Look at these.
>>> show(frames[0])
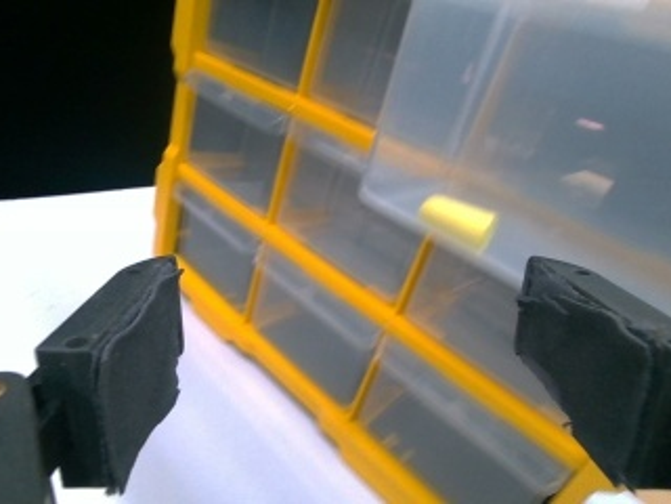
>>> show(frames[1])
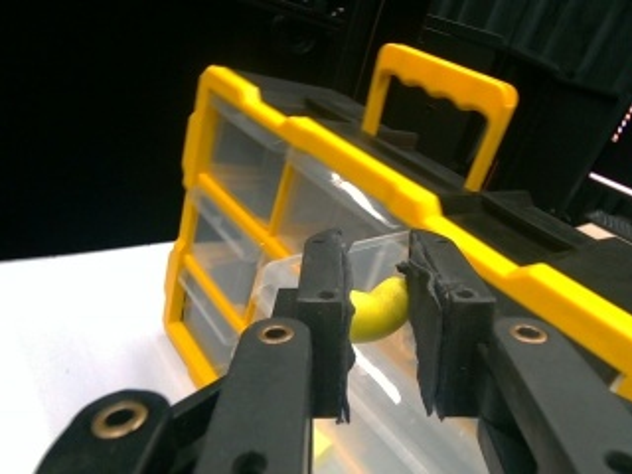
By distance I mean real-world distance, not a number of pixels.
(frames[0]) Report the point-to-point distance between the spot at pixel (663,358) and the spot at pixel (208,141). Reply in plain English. distance from the spot at pixel (663,358) to the spot at pixel (208,141) is roughly 35.7 centimetres
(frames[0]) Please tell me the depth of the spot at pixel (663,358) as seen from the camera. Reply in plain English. The distance between the camera and the spot at pixel (663,358) comes out to 7.1 centimetres.
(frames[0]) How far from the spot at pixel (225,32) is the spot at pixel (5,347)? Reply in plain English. Going straight from the spot at pixel (5,347) to the spot at pixel (225,32) covers 28.6 centimetres.
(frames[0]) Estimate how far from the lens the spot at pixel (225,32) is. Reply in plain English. Looking through the camera, the spot at pixel (225,32) is about 34.1 centimetres away.
